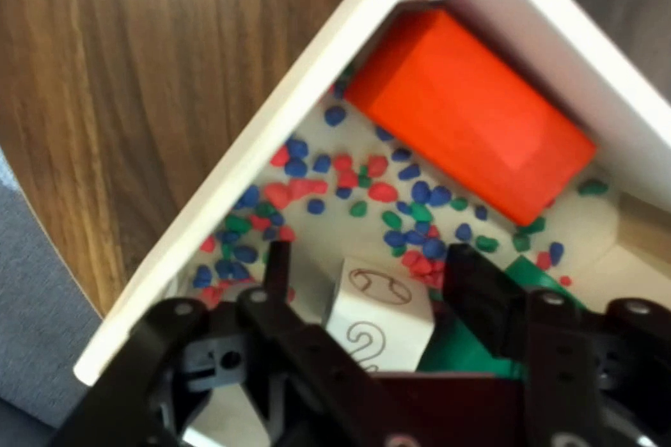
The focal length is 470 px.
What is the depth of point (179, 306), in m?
0.114
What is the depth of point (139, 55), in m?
0.148
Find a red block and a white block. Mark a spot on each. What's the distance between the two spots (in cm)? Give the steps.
Red block: pixel (471, 114), depth ~ 13.3 cm
White block: pixel (385, 313), depth ~ 15.3 cm
Offset in the image plane ~ 6.4 cm
Depth offset = 15.3 - 13.3 = 2.0 cm
Total distance = sqrt(offset in the image plane**2 + depth offset**2) = sqrt(6.4**2 + 2.0**2) = 6.7 cm
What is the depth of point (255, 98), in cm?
15.2
